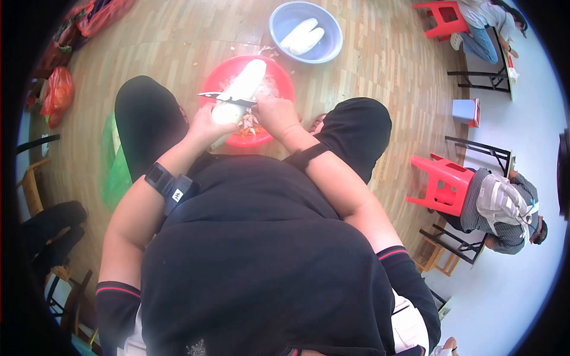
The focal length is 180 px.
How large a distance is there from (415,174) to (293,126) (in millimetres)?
1201

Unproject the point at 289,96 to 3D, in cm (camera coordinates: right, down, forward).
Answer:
(-1.9, -28.2, 61.6)

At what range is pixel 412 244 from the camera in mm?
1447

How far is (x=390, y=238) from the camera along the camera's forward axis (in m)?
0.23

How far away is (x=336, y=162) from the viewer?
12.70 inches

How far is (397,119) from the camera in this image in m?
0.95

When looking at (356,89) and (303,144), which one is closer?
(303,144)

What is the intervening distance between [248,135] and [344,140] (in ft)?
1.30

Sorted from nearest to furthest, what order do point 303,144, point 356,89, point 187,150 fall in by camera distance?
point 187,150 → point 303,144 → point 356,89

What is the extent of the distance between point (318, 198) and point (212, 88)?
1.690 feet

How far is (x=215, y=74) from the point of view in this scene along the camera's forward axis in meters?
0.49

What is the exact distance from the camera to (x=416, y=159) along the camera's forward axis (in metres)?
1.02

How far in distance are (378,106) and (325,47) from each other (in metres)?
0.48

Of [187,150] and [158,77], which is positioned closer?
[187,150]

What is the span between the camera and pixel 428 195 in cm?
98.9

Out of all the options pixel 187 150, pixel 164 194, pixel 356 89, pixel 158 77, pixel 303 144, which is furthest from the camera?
pixel 356 89

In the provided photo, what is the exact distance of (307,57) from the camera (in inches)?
27.17

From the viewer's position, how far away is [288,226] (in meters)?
0.17

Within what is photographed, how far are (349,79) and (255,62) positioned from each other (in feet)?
1.84

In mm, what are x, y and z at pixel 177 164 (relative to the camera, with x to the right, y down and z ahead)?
(-185, -15, 245)

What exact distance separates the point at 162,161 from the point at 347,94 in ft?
2.65

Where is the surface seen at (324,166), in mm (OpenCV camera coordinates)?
(53, -15, 322)
